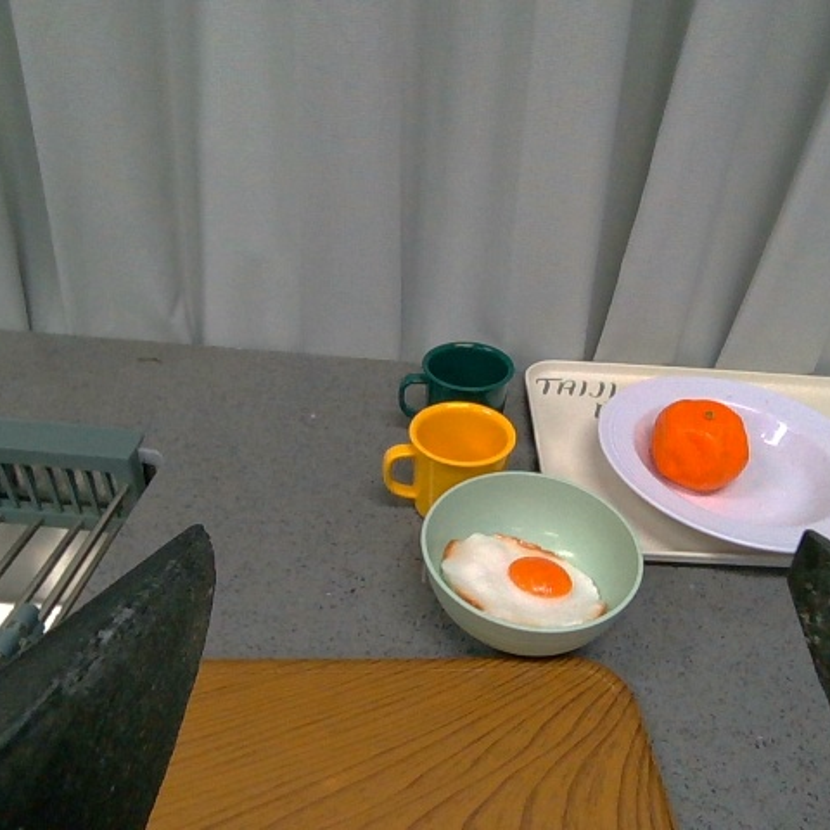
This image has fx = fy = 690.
remaining TCP advance to the wooden board at (486, 742)? Answer: 14.7 centimeters
on the wrist cam picture how far up or down is the wooden board at (486, 742) from where the fingers aim Answer: down by 25.4 centimeters
